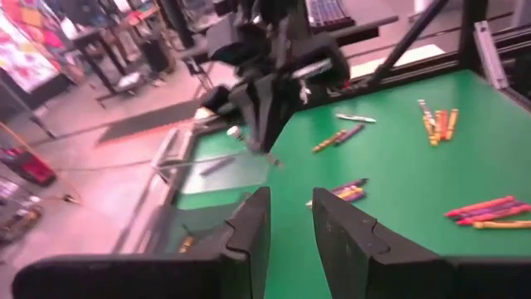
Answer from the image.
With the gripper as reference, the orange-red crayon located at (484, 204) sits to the right.
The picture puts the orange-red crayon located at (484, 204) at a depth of 38 cm.
